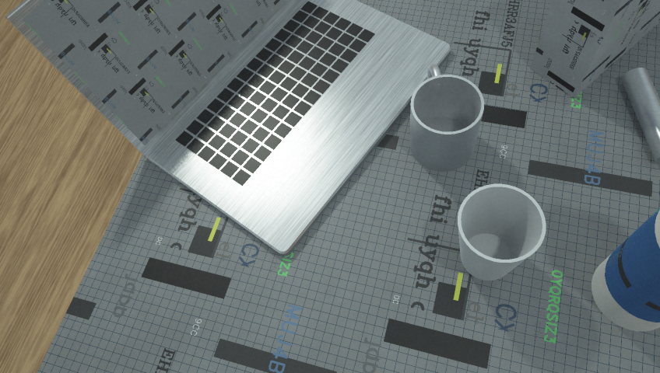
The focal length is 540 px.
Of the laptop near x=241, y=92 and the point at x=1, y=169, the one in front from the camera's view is the laptop near x=241, y=92.
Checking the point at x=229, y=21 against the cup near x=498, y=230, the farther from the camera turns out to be the point at x=229, y=21.
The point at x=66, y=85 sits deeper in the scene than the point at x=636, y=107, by 96.1 cm.
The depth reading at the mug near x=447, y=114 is 62.8 cm.
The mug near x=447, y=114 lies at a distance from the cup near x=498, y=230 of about 15.4 cm.
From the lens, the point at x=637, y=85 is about 59.9 cm away.
